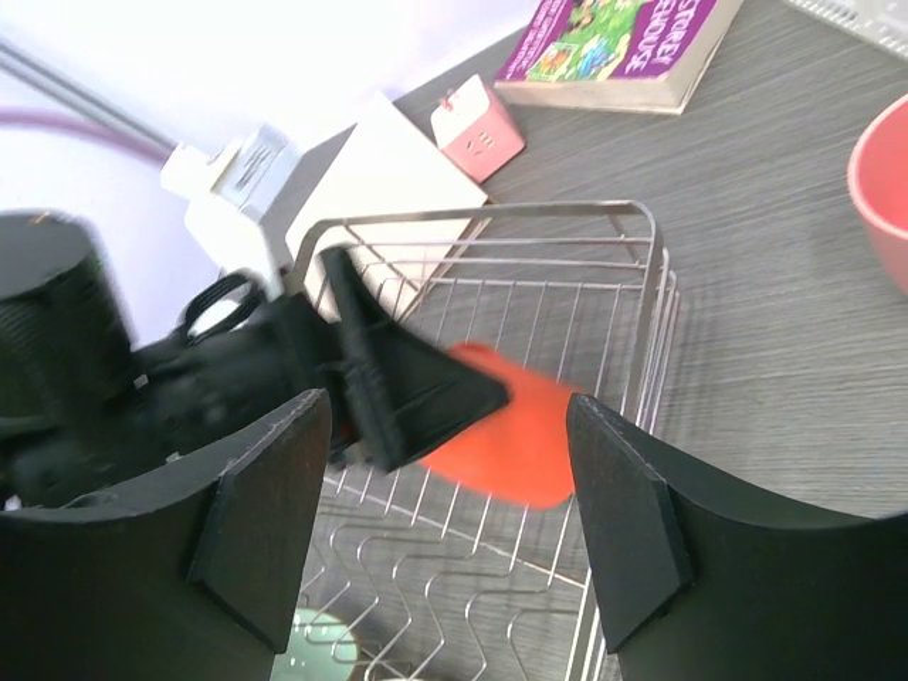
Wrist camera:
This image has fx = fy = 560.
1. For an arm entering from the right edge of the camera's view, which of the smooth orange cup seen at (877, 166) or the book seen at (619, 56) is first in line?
the smooth orange cup
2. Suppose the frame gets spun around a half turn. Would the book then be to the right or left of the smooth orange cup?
right
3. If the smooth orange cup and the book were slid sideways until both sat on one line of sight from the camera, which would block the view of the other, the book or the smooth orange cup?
the smooth orange cup
